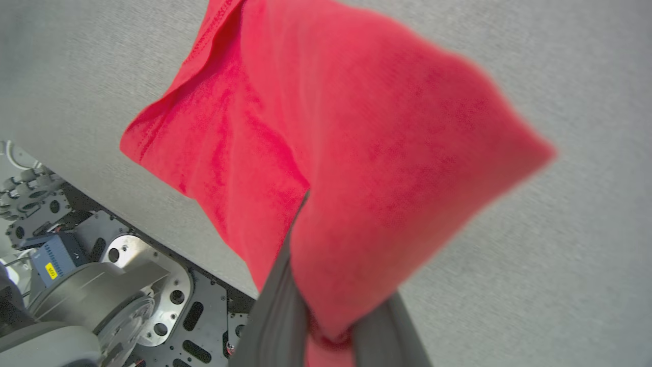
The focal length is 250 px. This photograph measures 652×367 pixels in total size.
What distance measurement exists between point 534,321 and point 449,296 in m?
0.07

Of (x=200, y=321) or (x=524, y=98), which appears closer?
(x=524, y=98)

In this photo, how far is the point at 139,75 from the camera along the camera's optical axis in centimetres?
20.0

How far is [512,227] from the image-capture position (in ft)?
0.62

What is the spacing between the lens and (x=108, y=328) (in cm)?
32.3

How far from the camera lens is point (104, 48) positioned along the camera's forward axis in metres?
0.20

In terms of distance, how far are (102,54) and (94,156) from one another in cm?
8.8

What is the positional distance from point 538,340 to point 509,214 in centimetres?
11.4

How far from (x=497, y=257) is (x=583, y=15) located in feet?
0.64

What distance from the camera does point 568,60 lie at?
0.18 meters

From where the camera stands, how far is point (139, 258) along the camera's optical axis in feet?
1.45

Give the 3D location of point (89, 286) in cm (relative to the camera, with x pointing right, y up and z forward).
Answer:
(-32.4, -14.6, 33.2)

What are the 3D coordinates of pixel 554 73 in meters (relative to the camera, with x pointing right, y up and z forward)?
(0.170, 0.079, 0.178)

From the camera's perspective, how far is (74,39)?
0.666 ft

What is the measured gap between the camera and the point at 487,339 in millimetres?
201

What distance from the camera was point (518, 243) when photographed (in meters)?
0.19

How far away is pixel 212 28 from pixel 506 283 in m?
0.29

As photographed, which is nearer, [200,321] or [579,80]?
[579,80]

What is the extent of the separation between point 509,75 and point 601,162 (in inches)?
3.85

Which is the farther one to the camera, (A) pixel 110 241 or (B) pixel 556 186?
(A) pixel 110 241

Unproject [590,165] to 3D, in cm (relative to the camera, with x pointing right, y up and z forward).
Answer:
(20.0, 1.1, 18.1)
